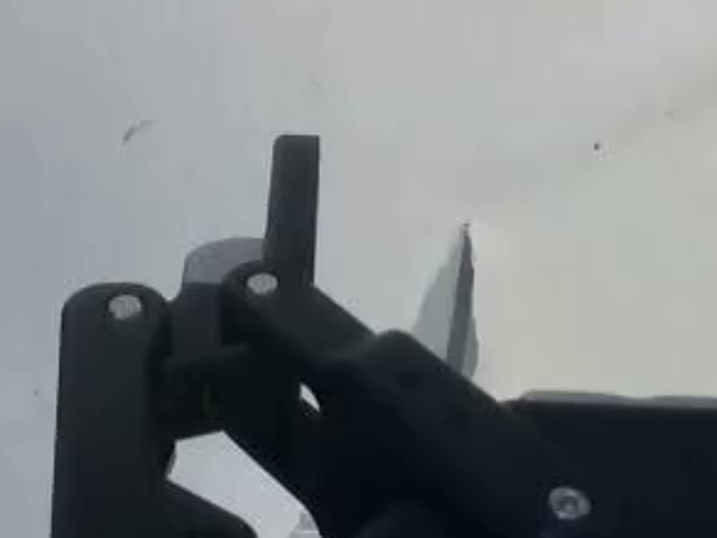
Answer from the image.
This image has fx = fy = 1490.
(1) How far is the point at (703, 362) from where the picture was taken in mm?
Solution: 733 mm.
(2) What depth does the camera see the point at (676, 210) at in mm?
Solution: 672 mm.
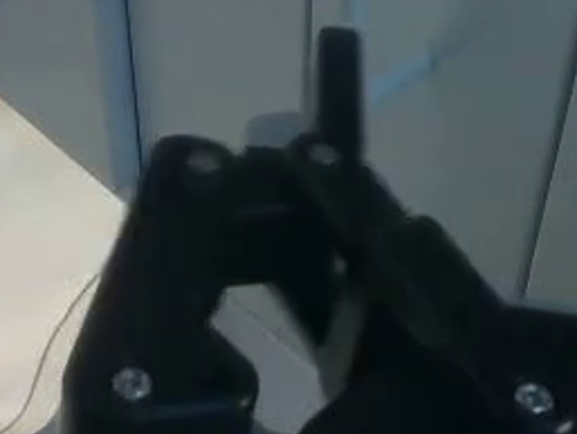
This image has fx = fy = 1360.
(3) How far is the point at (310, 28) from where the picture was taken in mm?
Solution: 342 mm.
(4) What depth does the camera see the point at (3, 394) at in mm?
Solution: 624 mm.
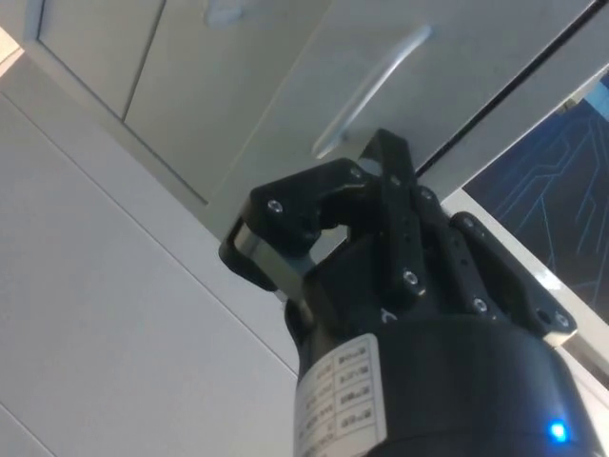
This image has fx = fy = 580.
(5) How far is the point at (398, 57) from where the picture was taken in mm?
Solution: 237 mm.
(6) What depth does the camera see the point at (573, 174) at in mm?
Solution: 2419 mm.
